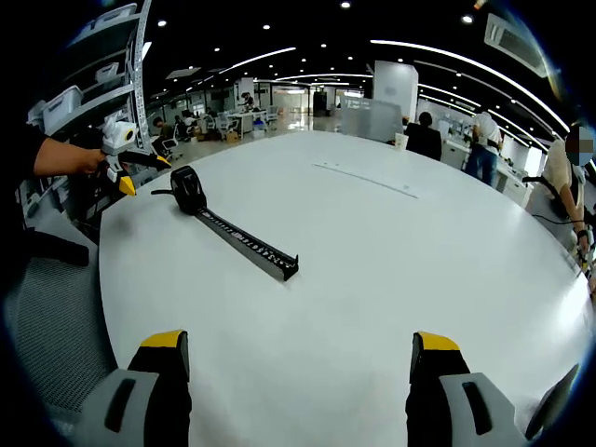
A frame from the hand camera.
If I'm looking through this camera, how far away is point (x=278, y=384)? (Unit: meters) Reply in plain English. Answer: Point (x=278, y=384) sits 0.132 meters from the camera.
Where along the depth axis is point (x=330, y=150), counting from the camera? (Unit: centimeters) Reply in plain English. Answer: Point (x=330, y=150) is at a depth of 64.4 centimeters.
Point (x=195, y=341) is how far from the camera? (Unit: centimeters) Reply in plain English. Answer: In this image, the depth of point (x=195, y=341) is roughly 15.6 centimeters.
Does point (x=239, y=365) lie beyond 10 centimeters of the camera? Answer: Yes.
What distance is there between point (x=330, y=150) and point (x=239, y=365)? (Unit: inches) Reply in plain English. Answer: Measured in 3D, the distance from point (x=330, y=150) to point (x=239, y=365) is 26.5 inches.
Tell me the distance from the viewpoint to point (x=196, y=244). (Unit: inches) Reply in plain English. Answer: From the lens, point (x=196, y=244) is about 10.5 inches away.
